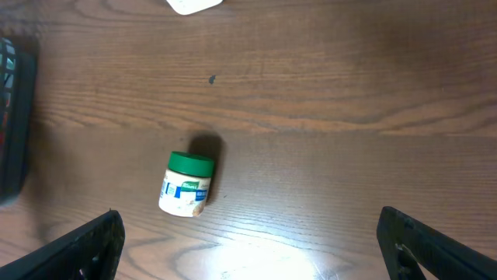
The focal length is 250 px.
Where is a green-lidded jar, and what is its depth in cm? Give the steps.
Position in the image: (190, 167)
Endpoints: (164, 179), (207, 190)
Apparent span = sqrt((207 - 164)^2 + (190 - 179)^2) = 44 px
Physical span ≈ 6.2 cm
Distance from the camera = focal length * physical span / apparent span = 250 * 6.2 / 44 = 35.2 cm
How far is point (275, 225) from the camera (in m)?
0.373
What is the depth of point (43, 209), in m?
0.501
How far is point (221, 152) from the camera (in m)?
0.404
